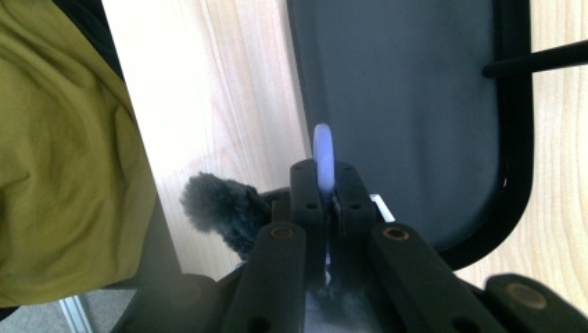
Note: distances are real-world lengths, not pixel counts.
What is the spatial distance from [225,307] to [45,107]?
1.119 feet

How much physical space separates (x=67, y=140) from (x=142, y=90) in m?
0.120

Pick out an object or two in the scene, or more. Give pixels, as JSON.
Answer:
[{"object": "pale lilac ring", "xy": [322, 158]}]

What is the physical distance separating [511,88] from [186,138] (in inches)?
10.15

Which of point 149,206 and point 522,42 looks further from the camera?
point 149,206

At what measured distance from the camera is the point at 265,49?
0.789 ft

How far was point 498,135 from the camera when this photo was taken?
236mm

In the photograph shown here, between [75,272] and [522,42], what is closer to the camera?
[522,42]

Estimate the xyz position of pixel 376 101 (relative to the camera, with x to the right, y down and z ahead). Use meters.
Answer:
(0.066, -0.051, 0.240)

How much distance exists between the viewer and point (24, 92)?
0.936 ft

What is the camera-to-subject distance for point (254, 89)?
24.8 cm

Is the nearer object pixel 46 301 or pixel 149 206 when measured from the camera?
pixel 149 206

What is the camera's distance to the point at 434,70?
9.08 inches

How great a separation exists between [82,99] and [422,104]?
31.3 cm

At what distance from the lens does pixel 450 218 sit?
253mm

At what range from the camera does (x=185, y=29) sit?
0.795 feet

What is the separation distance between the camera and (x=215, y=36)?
0.241 m

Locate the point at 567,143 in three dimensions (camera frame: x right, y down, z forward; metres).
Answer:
(0.218, -0.018, 0.238)
